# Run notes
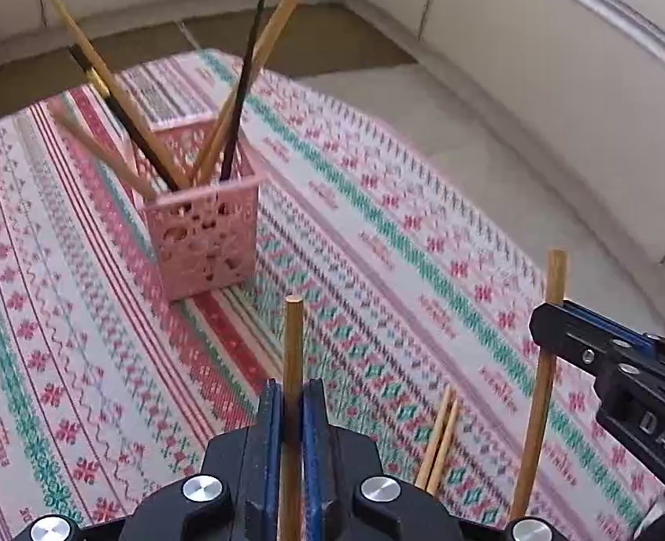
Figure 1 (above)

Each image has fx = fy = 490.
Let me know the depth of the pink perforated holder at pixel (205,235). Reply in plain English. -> That's 29.2 cm.
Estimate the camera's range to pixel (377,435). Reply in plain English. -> Close to 29.4 cm.
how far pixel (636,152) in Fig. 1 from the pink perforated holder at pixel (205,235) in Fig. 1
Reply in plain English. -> About 72.6 cm.
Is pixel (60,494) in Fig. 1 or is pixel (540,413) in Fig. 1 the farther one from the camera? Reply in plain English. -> Pixel (60,494) in Fig. 1 is farther.
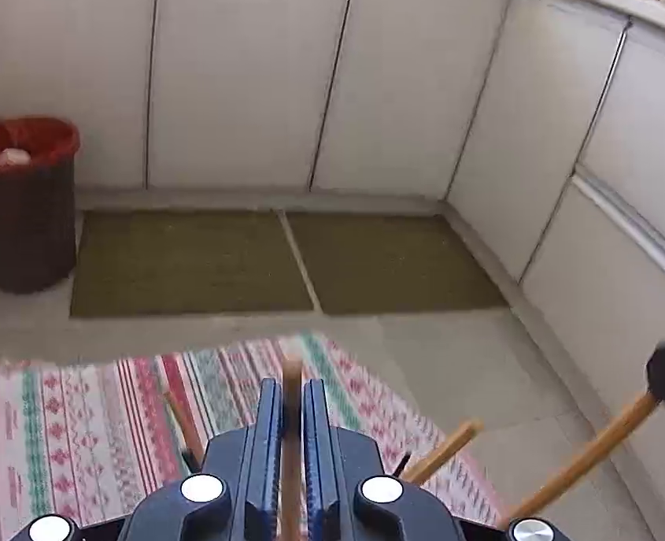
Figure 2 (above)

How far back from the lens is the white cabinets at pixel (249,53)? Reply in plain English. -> About 94.8 cm from the camera.
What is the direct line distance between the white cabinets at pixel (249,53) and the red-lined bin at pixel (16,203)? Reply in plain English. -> I'd say 55.9 cm.
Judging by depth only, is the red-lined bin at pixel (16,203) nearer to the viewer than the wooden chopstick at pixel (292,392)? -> no
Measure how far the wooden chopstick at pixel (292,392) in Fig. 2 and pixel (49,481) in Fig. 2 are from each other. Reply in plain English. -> About 35.9 cm apart.
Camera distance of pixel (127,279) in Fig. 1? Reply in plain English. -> That's 33.5 cm.
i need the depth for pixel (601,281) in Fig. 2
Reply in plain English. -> That's 83.6 cm.
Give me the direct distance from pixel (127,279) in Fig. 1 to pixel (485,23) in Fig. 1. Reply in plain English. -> About 87.1 cm apart.
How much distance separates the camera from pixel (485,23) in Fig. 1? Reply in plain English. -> 86.4 cm from the camera.
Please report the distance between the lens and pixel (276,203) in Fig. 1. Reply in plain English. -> Estimated at 40.2 cm.
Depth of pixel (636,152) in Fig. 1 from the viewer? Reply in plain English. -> I'd say 68.0 cm.
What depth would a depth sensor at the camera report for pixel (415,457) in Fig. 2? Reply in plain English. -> 46.4 cm or so.
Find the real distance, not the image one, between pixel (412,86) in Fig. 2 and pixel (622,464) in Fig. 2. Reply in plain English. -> Roughly 95.7 cm in a straight line.
